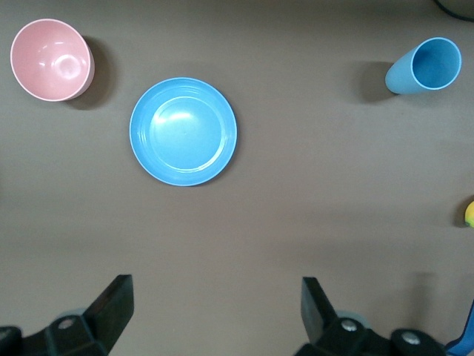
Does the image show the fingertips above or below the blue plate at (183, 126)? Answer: In the image, the fingertips are below the blue plate at (183, 126).
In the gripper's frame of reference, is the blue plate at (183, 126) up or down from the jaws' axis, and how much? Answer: Shift 11.5 cm up.
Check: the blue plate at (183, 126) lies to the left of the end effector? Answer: Yes
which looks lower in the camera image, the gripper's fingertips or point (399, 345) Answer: Point (399, 345) is lower in the camera image.
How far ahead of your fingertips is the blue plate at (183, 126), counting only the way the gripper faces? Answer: Around 39.8 cm forward.
